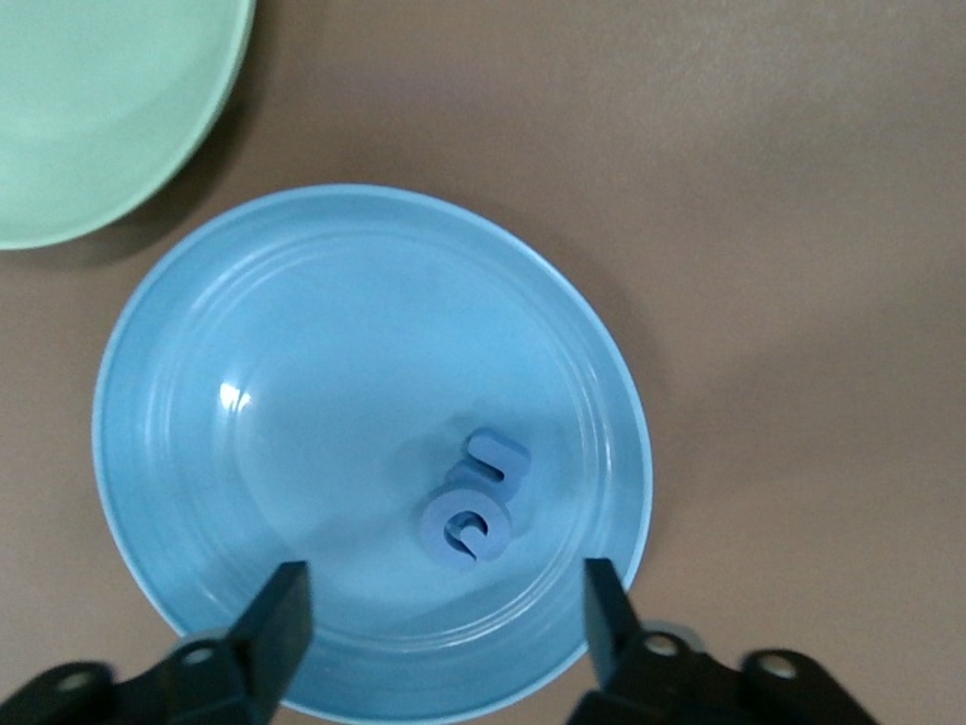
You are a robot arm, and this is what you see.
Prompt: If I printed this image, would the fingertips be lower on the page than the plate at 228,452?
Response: Yes.

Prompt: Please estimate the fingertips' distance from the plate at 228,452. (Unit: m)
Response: Right now, the plate at 228,452 is 0.11 m from the gripper tips.

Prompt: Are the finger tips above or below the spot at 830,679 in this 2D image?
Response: The finger tips appear above the spot at 830,679 in the 2D image.

